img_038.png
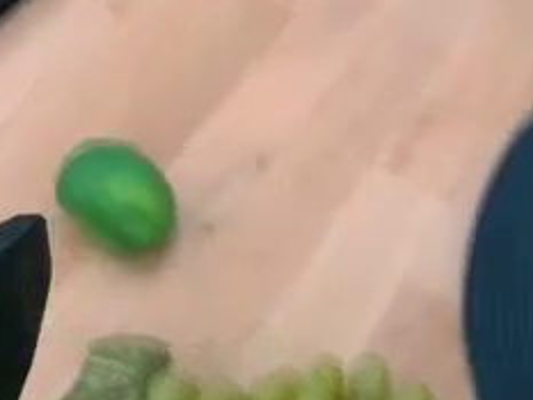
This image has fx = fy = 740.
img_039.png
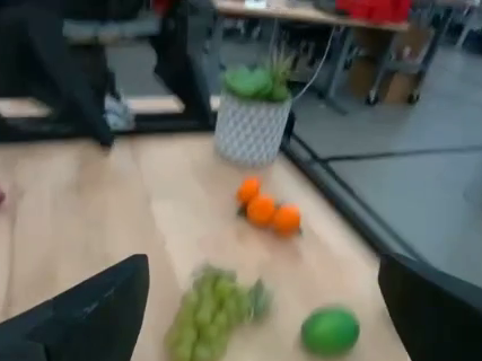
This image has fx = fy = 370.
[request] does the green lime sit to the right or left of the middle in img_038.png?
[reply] left
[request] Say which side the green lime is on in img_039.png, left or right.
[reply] right
